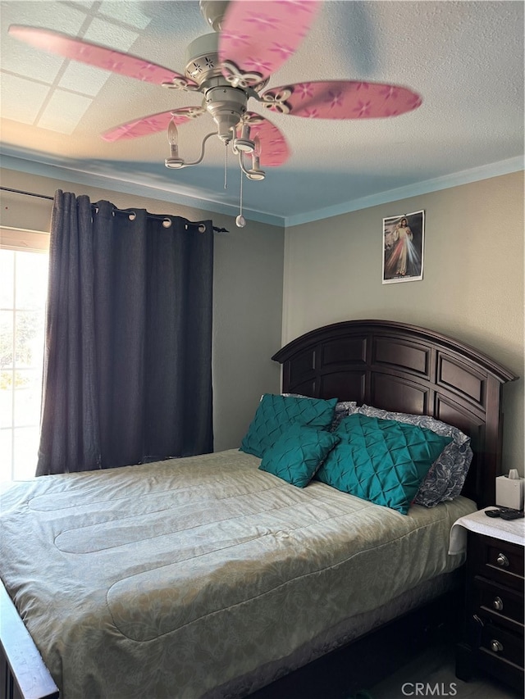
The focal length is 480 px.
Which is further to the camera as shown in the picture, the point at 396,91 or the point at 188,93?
the point at 188,93

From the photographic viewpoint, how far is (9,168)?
2.71m

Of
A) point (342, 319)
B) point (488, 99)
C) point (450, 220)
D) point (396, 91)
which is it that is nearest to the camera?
point (396, 91)

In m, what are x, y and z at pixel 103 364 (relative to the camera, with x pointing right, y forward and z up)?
(-0.98, 2.97, -0.09)

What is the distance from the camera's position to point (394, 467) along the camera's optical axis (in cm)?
232

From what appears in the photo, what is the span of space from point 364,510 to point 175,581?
1008 millimetres

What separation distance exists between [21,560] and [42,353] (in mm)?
1547

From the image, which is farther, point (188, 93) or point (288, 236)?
point (288, 236)

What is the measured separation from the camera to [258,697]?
1.61m

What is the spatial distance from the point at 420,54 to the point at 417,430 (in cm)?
166

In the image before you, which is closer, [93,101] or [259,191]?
[93,101]

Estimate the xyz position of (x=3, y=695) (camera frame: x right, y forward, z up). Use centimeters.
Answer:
(-73, 136, -98)

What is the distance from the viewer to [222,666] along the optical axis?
1.49 m

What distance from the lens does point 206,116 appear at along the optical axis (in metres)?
2.15

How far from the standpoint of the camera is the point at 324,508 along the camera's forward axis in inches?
87.3

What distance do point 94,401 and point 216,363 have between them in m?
1.00

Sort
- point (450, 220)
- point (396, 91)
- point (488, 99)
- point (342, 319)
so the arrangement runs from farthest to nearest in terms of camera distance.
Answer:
1. point (342, 319)
2. point (450, 220)
3. point (488, 99)
4. point (396, 91)

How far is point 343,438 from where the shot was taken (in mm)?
2682

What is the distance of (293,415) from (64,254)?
1.70 metres

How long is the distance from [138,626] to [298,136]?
2.13 metres

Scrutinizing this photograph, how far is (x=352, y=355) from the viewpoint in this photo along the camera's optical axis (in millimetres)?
3250

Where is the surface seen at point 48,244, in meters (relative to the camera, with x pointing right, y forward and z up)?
(-1.29, 2.89, 0.63)

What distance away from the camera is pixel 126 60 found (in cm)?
129
